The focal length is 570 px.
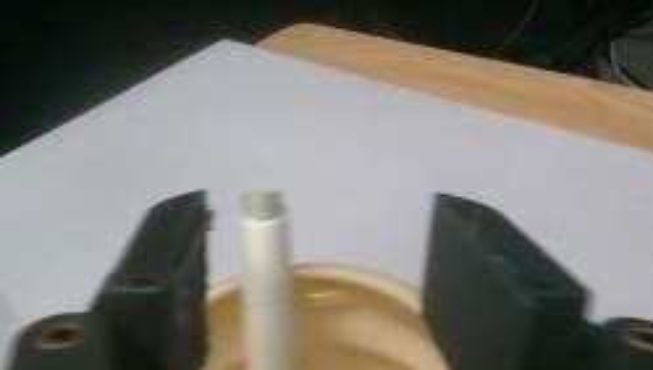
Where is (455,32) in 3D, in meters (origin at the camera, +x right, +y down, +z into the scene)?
(0.331, -0.398, 1.560)

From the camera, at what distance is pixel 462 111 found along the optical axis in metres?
0.392

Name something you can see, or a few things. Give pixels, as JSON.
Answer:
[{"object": "white pen", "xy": [271, 355]}]

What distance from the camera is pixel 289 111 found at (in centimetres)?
42.8

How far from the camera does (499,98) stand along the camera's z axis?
0.435 meters

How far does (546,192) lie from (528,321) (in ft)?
0.842

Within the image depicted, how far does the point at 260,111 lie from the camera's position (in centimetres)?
43.6

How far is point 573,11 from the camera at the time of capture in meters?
1.529

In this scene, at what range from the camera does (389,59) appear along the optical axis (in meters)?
0.519

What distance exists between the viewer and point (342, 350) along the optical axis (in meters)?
0.169

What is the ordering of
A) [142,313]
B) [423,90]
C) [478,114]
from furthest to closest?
1. [423,90]
2. [478,114]
3. [142,313]

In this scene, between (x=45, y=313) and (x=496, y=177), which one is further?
(x=496, y=177)

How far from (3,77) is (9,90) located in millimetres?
21

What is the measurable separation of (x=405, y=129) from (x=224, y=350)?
0.824 ft

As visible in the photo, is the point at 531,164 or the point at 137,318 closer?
the point at 137,318

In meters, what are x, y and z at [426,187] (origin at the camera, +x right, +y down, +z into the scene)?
(0.055, 0.002, 0.331)

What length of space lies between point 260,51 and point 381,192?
0.838 ft

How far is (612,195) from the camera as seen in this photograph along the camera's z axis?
304mm
